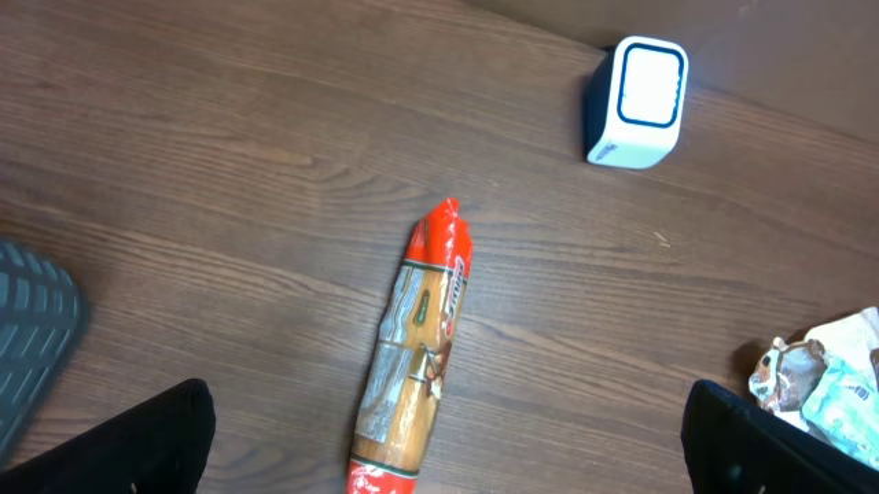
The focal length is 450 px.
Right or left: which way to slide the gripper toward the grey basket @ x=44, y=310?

left

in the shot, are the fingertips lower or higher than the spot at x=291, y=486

higher

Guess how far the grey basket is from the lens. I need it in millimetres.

325

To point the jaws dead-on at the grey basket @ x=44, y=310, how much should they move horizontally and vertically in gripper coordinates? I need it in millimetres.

left: 293 / down: 112

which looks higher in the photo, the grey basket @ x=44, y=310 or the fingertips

the grey basket @ x=44, y=310

